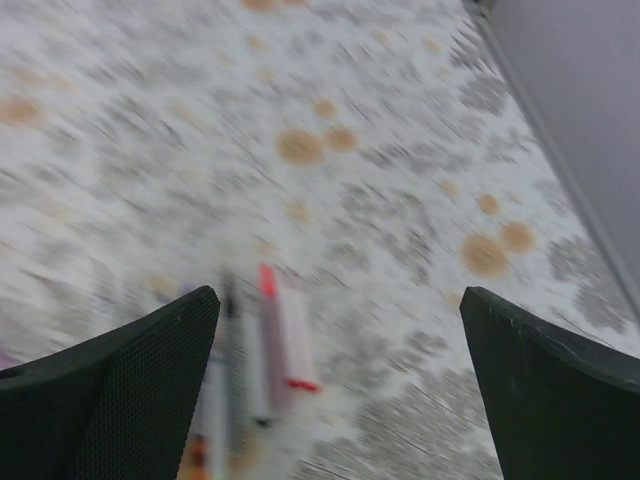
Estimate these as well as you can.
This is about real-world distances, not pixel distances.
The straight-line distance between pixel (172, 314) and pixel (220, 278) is 19.7 cm.
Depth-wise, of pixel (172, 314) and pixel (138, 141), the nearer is pixel (172, 314).
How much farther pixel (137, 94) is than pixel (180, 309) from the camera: 25.9 cm.
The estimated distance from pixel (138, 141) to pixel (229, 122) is 7.5 cm.
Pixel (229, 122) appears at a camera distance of 38.0 cm.
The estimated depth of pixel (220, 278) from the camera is 31.1 cm.
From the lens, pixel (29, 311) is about 28.2 cm away.
